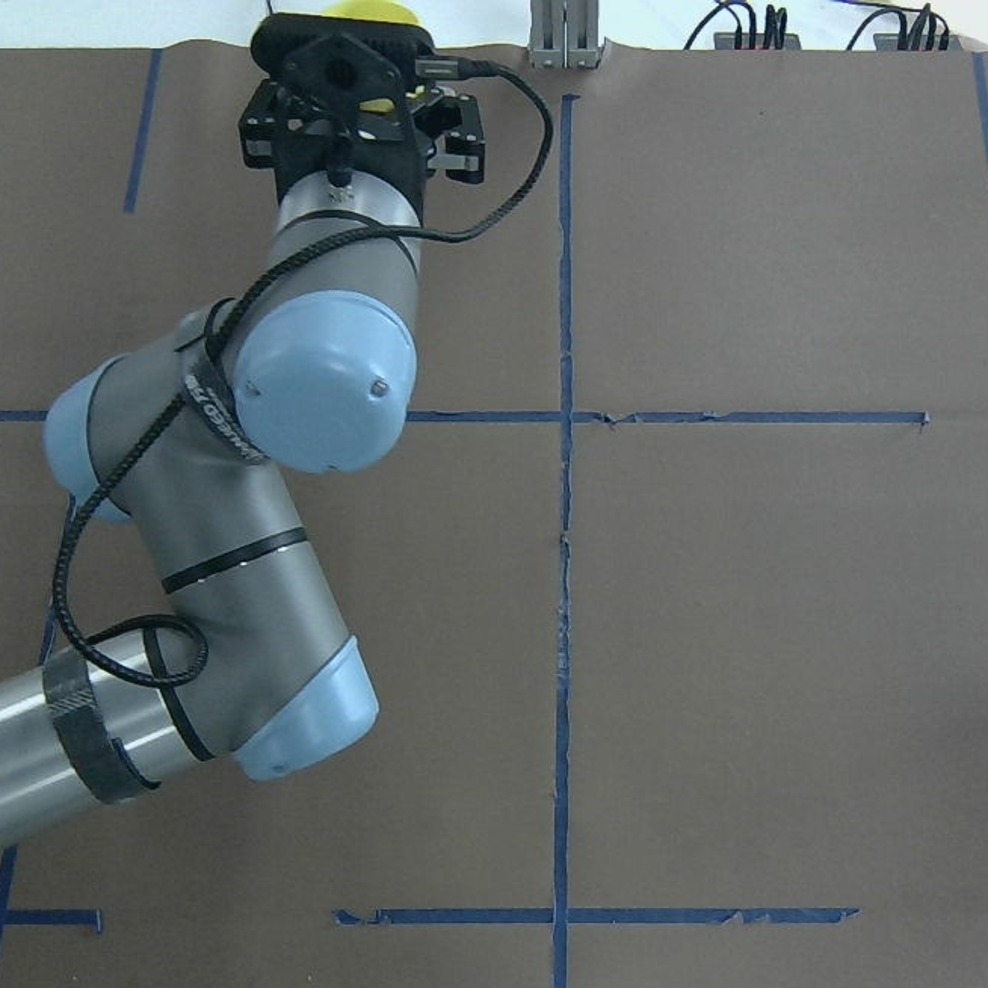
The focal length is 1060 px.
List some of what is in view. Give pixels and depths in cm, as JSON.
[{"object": "aluminium frame post", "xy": [565, 35], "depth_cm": 99.3}]
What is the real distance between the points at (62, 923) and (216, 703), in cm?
37.0
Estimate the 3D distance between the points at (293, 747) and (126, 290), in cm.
59.4
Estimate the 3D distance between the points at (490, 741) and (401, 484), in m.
0.227
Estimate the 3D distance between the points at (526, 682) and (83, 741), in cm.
37.8
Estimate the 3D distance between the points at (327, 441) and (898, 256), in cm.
65.9
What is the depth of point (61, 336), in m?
0.925
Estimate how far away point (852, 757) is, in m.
0.797
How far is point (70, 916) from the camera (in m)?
0.756
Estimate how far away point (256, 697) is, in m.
0.512
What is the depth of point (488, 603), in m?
0.841
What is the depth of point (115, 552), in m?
0.852
